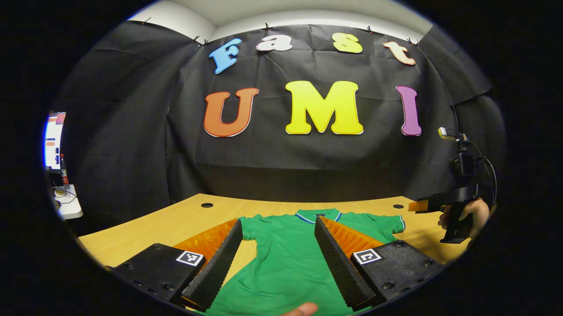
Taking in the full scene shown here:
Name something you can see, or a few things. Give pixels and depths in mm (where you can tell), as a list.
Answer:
- wooden table (167, 219)
- green polo shirt (281, 254): 252 mm
- screen (53, 140)
- bottle (65, 175)

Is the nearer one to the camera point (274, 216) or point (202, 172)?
point (274, 216)

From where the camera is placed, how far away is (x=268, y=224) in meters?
0.389

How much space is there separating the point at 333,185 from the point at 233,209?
423mm

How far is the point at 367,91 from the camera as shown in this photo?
1.654 ft

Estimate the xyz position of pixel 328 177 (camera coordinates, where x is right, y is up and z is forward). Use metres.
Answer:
(0.197, -0.082, 0.561)

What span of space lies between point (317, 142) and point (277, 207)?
0.341 m

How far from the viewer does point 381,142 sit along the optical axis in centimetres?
51.0

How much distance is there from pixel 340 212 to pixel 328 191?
0.463 ft

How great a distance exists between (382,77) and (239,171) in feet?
3.088

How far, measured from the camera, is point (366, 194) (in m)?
0.546

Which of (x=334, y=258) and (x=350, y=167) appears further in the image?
(x=350, y=167)

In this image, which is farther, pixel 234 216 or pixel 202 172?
pixel 202 172

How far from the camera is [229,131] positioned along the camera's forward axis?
61.4cm

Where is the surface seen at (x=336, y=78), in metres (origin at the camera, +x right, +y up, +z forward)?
(0.266, 0.448, 0.527)

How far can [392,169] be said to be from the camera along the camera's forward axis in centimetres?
51.5

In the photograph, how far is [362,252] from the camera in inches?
2.43

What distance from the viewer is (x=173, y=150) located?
606 millimetres
